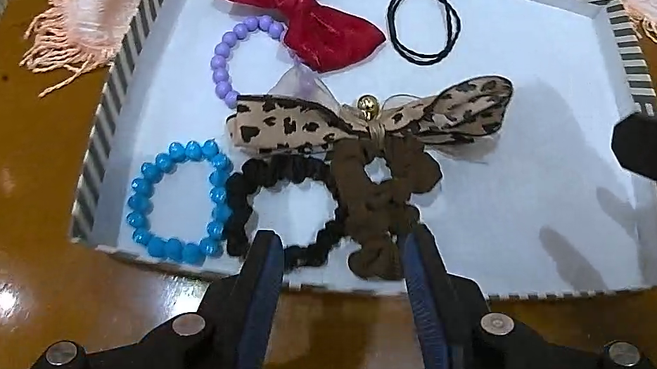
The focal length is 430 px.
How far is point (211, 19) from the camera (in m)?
0.26
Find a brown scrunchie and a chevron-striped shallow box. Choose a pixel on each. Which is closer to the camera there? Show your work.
Brown scrunchie: at (378, 213), depth ≈ 19.5 cm
Chevron-striped shallow box: at (534, 210), depth ≈ 23.1 cm
Comparison: 19.5 < 23.1
Answer: brown scrunchie
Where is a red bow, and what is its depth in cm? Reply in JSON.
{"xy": [331, 39], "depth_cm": 24.9}
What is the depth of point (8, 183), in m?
0.20
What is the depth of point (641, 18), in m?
0.33
